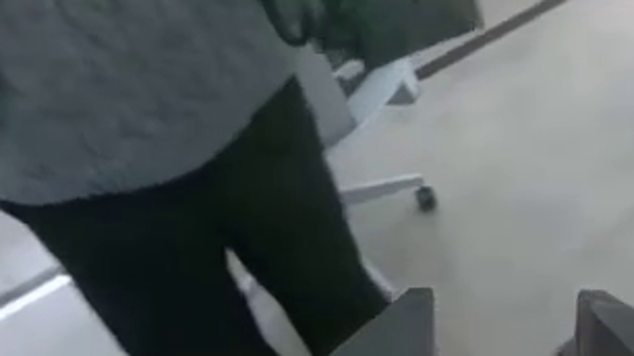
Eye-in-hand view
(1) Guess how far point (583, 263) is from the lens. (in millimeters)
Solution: roughly 1578 mm
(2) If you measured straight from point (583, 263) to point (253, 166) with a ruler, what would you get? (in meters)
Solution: roughly 1.123 m
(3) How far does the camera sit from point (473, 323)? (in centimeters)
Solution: roughly 153.9 cm
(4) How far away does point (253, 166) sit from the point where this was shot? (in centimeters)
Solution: roughly 75.0 cm
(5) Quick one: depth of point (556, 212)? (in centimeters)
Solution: roughly 172.5 cm
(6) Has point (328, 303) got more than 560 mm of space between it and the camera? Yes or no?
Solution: yes
